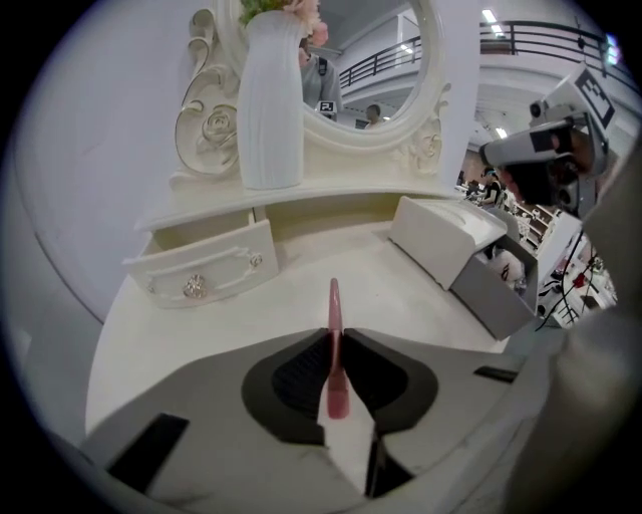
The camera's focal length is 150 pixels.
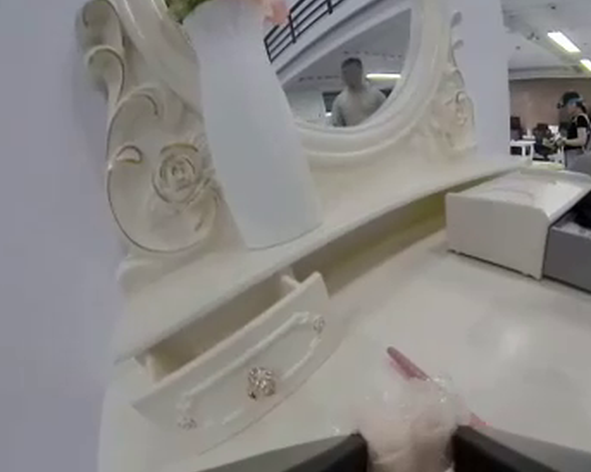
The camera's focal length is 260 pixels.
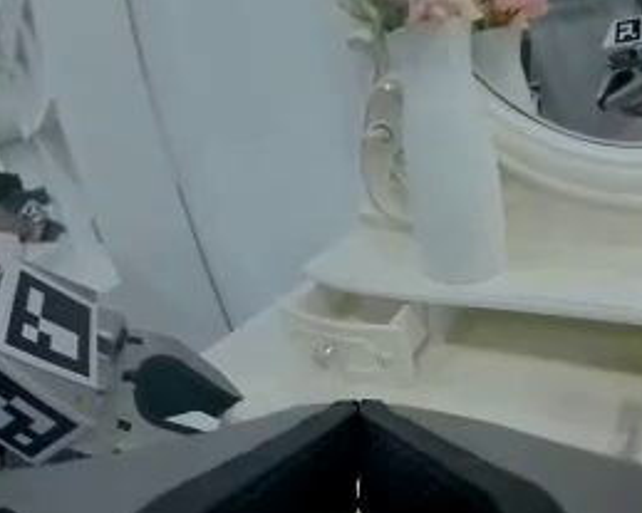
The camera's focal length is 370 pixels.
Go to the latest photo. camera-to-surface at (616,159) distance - 273 millimeters
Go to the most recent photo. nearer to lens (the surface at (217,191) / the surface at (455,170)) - the surface at (455,170)
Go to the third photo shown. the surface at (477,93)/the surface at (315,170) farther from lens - the surface at (315,170)
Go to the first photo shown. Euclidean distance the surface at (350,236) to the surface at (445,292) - 180 millimeters
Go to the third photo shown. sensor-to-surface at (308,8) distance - 461 millimeters
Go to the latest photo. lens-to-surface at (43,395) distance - 160 millimeters
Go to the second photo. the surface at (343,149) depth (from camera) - 389 millimeters
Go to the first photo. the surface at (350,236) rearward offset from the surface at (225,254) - 150 millimeters
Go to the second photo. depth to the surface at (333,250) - 392 millimeters
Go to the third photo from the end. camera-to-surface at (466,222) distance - 206 millimeters
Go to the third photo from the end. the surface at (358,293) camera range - 177 millimeters
